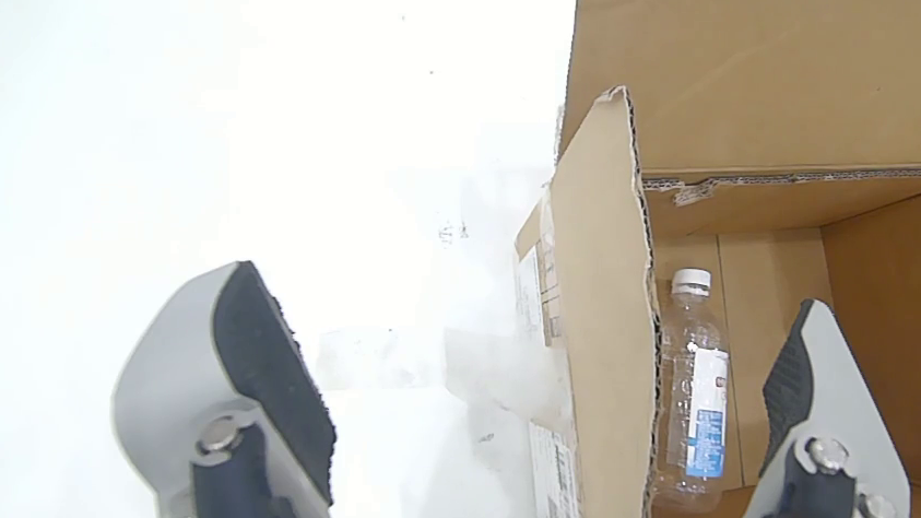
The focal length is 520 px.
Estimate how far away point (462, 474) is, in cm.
40.5
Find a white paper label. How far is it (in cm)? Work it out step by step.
Location: (712, 365)
Endpoints: (704, 478), (711, 350)
Size in the image = √((711 − 704)² + (478 − 350)²) = 128 px
Actual size ≈ 9.3 cm
Depth = focal length × actual size / size in the image = 520 × 9.3 / 128 = 37.8 cm
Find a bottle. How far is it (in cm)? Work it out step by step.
Location: (688, 481)
Endpoints: (686, 510), (700, 269)
Size in the image = √((700 − 686)² + (510 − 269)²) = 241 px
Actual size ≈ 18.4 cm
Depth = focal length × actual size / size in the image = 520 × 18.4 / 241 = 39.7 cm
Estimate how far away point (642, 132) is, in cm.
27.6
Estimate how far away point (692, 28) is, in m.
0.241
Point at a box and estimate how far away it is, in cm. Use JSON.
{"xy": [824, 101], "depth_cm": 28.2}
